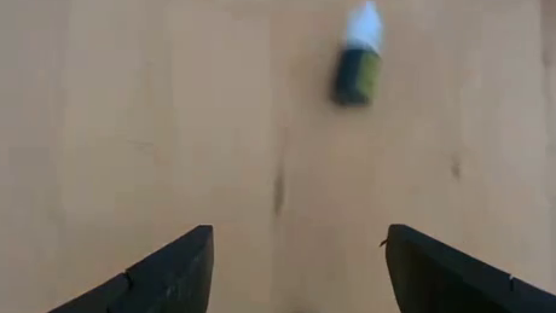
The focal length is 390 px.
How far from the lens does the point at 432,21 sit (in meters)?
0.218

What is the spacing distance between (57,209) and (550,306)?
0.174m

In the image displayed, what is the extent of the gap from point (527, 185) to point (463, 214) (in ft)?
0.134

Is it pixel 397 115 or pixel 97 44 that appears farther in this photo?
pixel 397 115

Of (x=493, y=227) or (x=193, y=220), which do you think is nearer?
(x=193, y=220)

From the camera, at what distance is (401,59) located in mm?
210

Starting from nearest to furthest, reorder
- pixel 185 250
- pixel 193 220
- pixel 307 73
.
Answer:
pixel 185 250, pixel 193 220, pixel 307 73

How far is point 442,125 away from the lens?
209 mm

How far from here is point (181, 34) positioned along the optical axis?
190mm

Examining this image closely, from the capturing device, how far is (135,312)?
59 millimetres

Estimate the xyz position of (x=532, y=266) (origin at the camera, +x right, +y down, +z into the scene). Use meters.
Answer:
(0.130, 0.056, 0.205)

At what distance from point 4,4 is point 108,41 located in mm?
50

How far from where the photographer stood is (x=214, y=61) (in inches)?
7.51

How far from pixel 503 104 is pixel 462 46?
38 millimetres

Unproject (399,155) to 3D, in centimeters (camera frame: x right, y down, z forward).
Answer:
(6.1, 0.0, 20.1)

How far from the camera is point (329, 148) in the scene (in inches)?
7.66

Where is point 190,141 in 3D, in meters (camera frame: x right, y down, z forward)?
(-0.041, -0.007, 0.182)

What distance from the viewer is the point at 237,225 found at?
180 millimetres

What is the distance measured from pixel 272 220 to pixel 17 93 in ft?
0.426

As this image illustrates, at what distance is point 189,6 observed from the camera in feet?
0.633

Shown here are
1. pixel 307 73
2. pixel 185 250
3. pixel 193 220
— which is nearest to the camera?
pixel 185 250

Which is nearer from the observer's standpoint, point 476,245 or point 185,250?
point 185,250

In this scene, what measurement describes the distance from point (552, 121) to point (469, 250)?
0.088 m
